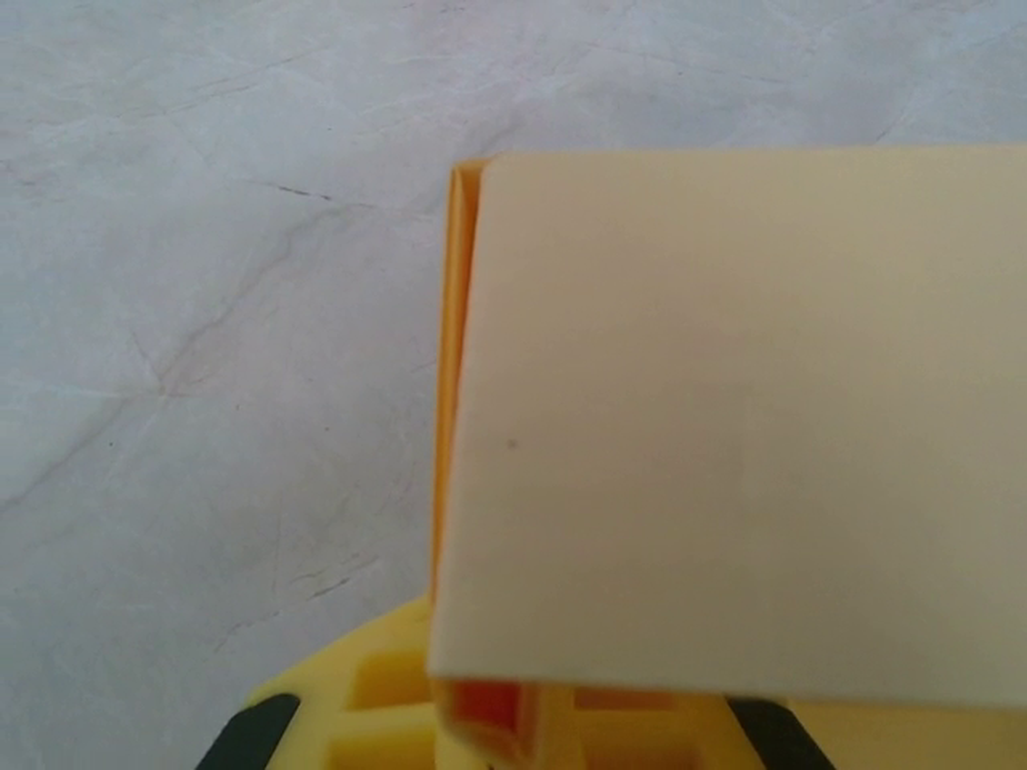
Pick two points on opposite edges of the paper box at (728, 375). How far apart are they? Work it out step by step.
Real span ≈ 4.1 cm
Edge pixels: (728, 154), (728, 692)
Span in the image = 692 − 154 = 538 px
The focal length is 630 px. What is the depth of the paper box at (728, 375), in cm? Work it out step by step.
Depth = focal length × real span ÷ span in the image = 630 × 4.1 ÷ 538 = 4.8 cm
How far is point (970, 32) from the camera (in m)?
0.180
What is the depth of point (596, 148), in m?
0.179
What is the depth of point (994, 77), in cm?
17.3
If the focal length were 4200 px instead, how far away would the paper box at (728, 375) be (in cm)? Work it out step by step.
Depth = focal length × real span ÷ span in the image = 4200 × 4.1 ÷ 538 = 32.0 cm
